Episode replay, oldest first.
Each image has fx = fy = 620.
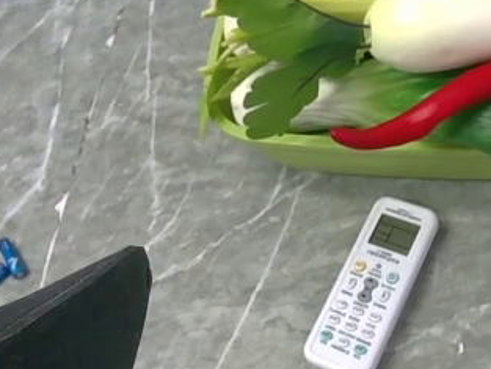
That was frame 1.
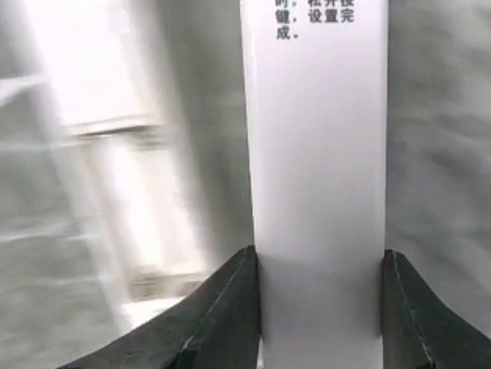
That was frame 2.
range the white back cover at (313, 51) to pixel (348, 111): 14 mm
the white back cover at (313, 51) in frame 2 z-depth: 123 mm
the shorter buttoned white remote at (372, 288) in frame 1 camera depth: 411 mm
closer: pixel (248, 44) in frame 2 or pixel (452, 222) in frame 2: pixel (248, 44) in frame 2
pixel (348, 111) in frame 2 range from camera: 126 mm
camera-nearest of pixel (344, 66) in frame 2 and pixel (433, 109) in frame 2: pixel (344, 66) in frame 2
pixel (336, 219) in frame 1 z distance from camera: 474 mm
